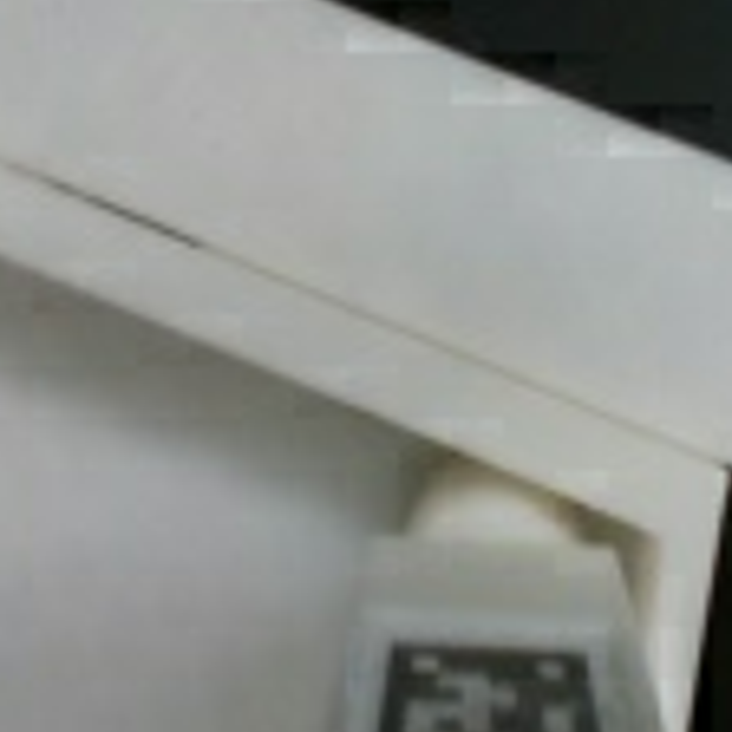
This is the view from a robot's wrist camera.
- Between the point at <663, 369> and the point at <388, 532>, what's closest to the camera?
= point at <663, 369>
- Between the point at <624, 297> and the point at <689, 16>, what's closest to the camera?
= point at <624, 297>
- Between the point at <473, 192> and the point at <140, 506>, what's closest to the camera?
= point at <473, 192>
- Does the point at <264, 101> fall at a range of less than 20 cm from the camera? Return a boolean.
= true
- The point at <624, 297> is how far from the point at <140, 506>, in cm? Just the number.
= 7.7
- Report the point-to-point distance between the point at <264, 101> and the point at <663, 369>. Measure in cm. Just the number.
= 5.2
